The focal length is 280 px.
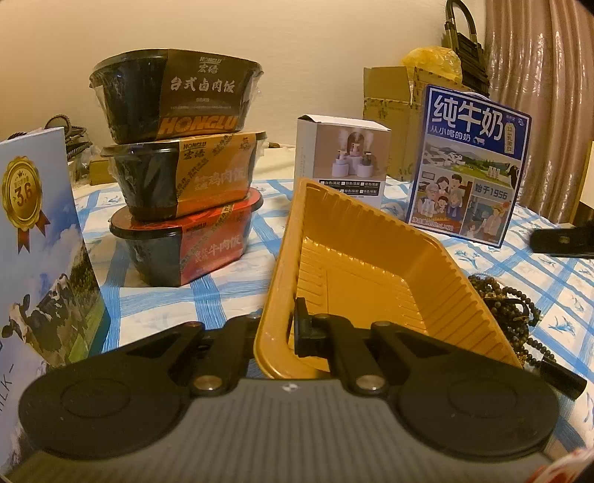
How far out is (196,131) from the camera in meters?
0.26

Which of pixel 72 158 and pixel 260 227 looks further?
pixel 72 158

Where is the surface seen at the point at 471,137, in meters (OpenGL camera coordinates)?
(0.334, 0.177, -0.400)

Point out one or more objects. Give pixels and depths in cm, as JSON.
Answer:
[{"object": "ribbed yellow plastic tray", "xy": [356, 260], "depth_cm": 33.5}, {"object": "small white box", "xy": [342, 156], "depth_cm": 41.1}, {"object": "blue milk carton", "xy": [468, 164], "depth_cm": 42.1}]

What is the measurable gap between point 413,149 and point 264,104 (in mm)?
651

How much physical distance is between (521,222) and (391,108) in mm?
571

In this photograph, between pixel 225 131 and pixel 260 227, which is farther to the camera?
pixel 260 227

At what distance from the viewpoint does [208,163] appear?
10.89 inches

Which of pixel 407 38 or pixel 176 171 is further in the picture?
pixel 407 38

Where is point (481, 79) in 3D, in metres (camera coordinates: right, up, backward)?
(1.328, 1.066, -1.321)

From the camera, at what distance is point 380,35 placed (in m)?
1.09

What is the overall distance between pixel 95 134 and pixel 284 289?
3.730 ft

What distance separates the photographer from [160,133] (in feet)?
0.76

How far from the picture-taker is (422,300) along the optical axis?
0.953ft

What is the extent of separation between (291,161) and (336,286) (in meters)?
0.74

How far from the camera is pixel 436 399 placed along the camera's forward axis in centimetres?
4.7

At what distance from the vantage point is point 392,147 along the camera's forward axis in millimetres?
860

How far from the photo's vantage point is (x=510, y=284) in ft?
1.07
